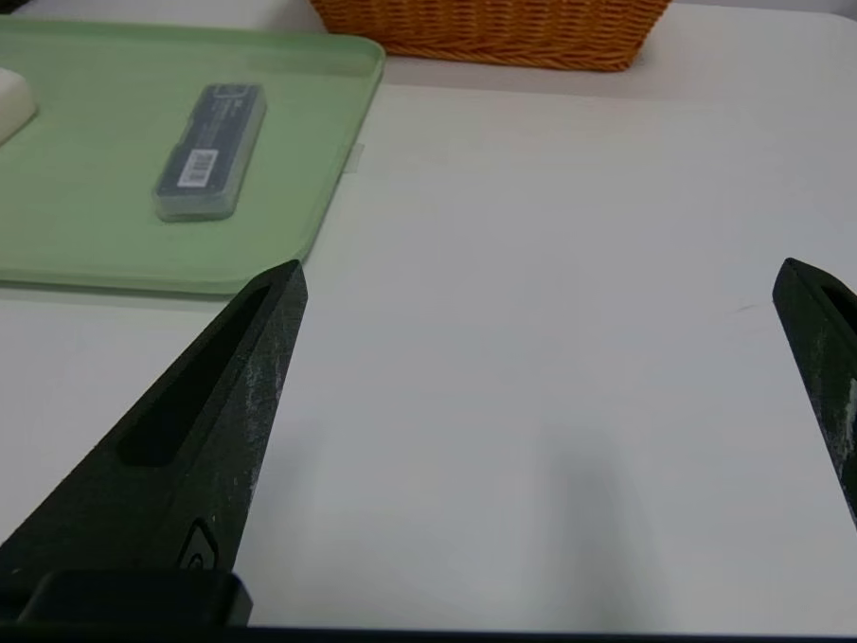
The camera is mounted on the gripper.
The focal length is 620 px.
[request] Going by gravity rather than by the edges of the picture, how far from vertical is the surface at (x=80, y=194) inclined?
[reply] approx. 89 deg
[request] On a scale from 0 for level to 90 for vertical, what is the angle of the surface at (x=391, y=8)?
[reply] approx. 69 deg
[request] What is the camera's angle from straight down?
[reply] approx. 44 deg
